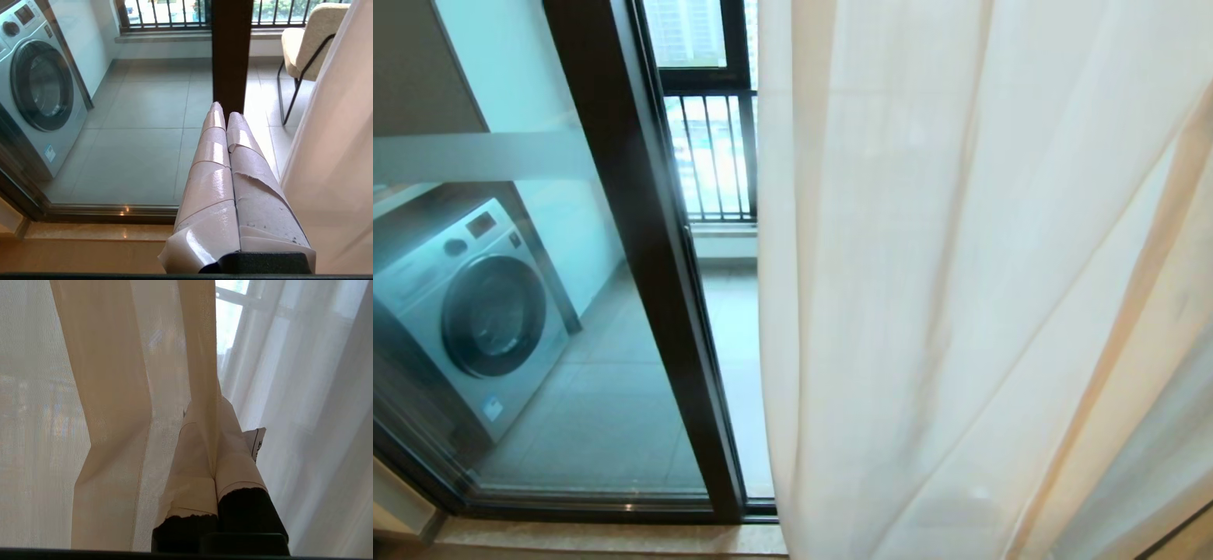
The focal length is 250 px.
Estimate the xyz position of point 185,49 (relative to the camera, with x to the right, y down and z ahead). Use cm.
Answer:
(-0.4, -20.6, 58.0)

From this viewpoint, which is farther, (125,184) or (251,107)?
(251,107)

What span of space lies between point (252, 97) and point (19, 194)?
143.3 centimetres

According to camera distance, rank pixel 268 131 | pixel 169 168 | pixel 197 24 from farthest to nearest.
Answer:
pixel 268 131 → pixel 169 168 → pixel 197 24

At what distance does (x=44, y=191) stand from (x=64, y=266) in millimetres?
356

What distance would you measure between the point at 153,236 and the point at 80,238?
363 millimetres

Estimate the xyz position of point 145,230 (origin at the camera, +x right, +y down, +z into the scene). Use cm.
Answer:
(-19.3, 43.3, 121.2)

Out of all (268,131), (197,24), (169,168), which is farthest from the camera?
(268,131)

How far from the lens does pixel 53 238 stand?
4.119 feet

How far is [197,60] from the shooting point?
1.974ft

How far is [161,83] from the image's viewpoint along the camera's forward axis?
2.168 ft

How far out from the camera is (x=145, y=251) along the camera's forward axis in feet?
3.774

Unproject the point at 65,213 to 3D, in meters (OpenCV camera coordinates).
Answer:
(-0.586, 0.358, 1.258)

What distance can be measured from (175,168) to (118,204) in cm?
42.7

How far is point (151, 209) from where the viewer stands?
1.196 meters

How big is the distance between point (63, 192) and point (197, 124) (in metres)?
0.751

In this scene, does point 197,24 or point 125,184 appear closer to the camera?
point 197,24

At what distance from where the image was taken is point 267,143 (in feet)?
4.833

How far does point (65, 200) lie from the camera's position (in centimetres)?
121.0

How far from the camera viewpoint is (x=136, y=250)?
1.159m

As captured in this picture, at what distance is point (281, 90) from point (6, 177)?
1627 mm

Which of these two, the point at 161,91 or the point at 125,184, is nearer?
the point at 161,91

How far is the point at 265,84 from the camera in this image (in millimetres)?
1813
